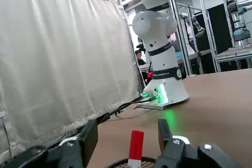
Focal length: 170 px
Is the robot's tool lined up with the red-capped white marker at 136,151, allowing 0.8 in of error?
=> no
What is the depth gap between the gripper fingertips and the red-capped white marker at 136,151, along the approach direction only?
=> Around 1.5 cm to go.
